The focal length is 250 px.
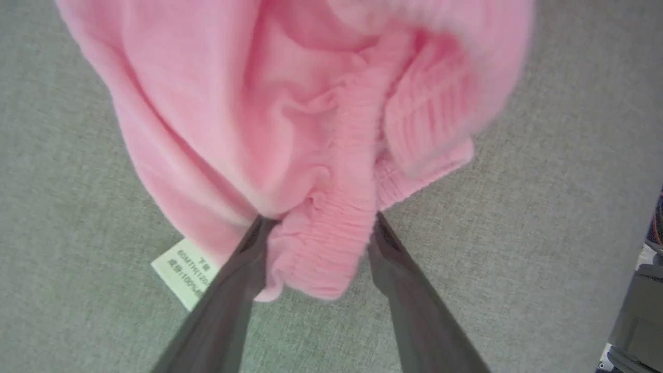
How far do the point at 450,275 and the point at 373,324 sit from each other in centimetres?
3.7

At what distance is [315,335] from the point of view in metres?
0.099

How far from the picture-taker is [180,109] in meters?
0.091

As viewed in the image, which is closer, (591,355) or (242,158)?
(242,158)

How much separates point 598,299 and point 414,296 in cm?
11.6

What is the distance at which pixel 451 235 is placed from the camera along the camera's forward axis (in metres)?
0.102

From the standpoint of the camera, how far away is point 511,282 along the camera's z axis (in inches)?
4.13

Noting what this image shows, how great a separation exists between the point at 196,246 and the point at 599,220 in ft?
0.581

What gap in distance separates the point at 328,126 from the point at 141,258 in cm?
9.2

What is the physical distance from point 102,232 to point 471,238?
153mm

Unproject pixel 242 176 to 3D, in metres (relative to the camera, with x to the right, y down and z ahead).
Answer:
(-0.031, -0.002, 0.090)

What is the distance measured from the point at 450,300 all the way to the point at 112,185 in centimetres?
14.8

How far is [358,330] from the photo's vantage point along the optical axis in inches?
3.93

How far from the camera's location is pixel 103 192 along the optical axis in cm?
10.3

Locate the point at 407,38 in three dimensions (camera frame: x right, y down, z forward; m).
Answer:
(0.026, -0.048, 0.084)

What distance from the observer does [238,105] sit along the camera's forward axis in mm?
89

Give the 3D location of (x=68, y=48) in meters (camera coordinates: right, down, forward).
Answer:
(-0.119, -0.060, 0.107)

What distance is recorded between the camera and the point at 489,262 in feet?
0.340

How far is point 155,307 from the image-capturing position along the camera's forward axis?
99mm
